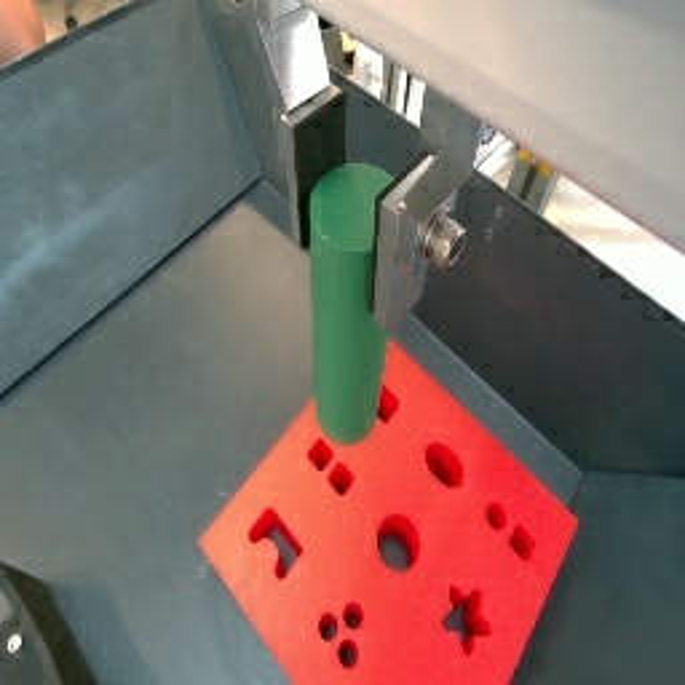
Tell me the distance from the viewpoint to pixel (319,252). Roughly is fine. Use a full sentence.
The estimated depth of pixel (319,252) from the camera is 5 inches.

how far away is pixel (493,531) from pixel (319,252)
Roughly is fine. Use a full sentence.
The distance separating pixel (319,252) and pixel (493,531) is roughly 11 inches.

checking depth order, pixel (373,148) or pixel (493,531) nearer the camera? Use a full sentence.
Between pixel (373,148) and pixel (493,531), the one that comes first in depth is pixel (493,531).

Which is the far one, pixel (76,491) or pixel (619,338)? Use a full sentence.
Between pixel (619,338) and pixel (76,491), the one that lies farther from the camera is pixel (76,491).

